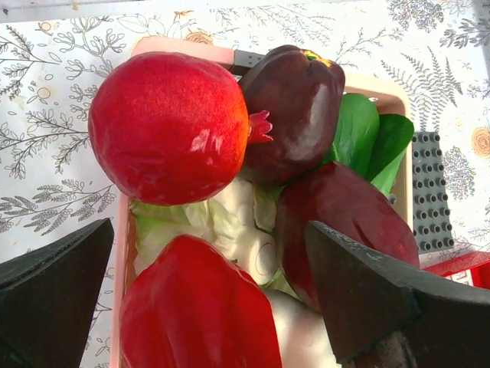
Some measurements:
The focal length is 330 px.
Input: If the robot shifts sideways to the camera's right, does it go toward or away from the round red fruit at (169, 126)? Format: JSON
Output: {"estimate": "away from"}
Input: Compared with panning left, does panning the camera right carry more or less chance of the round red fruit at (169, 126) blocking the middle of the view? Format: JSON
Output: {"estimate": "less"}
